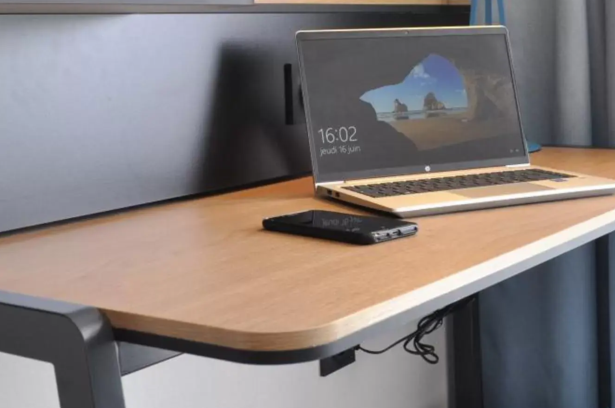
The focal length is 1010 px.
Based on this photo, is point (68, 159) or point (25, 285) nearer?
point (25, 285)

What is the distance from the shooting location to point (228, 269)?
37.4 inches

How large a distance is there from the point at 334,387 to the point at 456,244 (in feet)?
2.58

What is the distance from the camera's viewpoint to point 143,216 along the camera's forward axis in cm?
127

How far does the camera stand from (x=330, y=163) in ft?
4.63

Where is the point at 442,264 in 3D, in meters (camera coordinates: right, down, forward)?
(0.12, 0.06, 0.93)

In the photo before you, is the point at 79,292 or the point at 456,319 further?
the point at 456,319

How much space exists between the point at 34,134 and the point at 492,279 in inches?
22.6

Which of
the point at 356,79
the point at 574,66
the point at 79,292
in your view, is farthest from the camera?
the point at 574,66

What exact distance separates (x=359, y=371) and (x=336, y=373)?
0.07 metres

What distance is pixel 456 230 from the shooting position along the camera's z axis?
43.2 inches

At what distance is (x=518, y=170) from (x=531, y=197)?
19cm

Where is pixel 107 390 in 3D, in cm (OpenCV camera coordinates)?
(-15, 14, 77)

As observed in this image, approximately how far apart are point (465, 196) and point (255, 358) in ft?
1.87

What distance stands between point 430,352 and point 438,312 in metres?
0.08

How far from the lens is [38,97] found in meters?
1.20

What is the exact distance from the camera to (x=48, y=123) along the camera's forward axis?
1.21 m

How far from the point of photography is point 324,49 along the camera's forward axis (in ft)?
4.73

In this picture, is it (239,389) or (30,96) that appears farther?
(239,389)

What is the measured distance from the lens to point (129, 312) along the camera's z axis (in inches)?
31.2

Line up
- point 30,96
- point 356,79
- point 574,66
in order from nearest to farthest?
point 30,96
point 356,79
point 574,66

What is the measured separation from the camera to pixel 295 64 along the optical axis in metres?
1.54

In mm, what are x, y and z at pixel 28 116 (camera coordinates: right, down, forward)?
(-323, -104, 1191)
